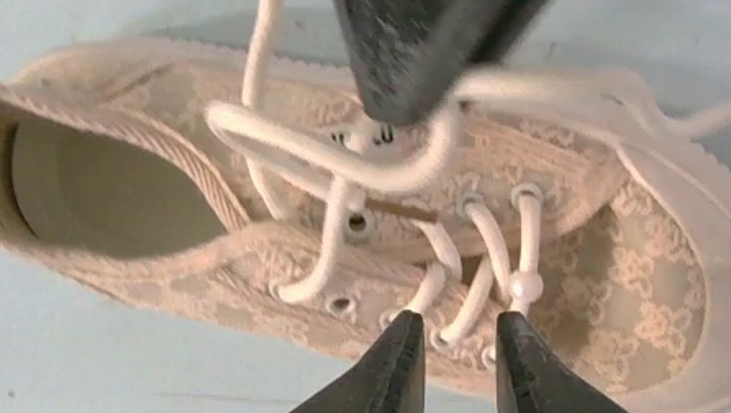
Compute the depth of the point at (284, 405) in camera coordinates.
Close to 10.6 inches.
please estimate depth for the point at (56, 346)
Looks like 11.1 inches.
Estimate how far from the lens the point at (95, 231) is.
The depth is 8.0 inches.
Report the depth value at the point at (336, 322).
Depth: 7.7 inches.
What is the Euclidean distance between the point at (336, 322) and the point at (284, 405)?
Around 3.5 inches, point to point.
distance the point at (161, 177) and the point at (95, 231)
Close to 0.9 inches.
Range to the point at (608, 346)?
Its depth is about 7.9 inches.
please estimate depth for the point at (343, 407)
Around 3.7 inches.
